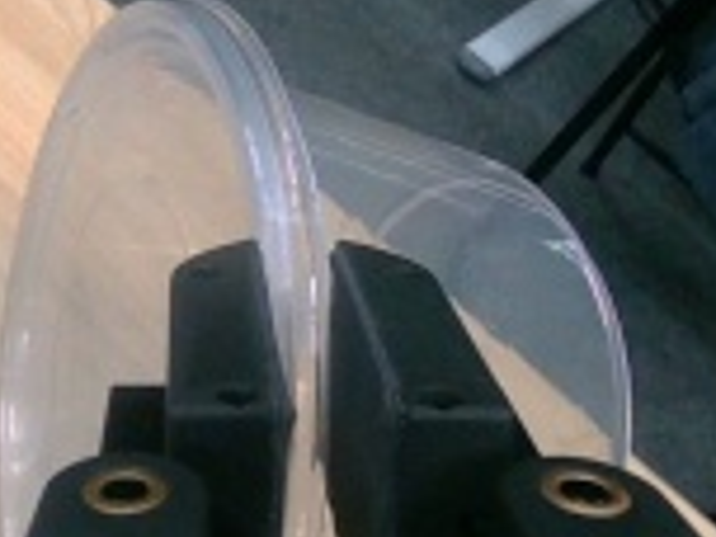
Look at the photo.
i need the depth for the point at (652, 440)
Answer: Roughly 1.33m.
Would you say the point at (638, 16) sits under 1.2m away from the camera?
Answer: No.
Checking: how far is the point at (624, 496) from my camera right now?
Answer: Roughly 0.07m.
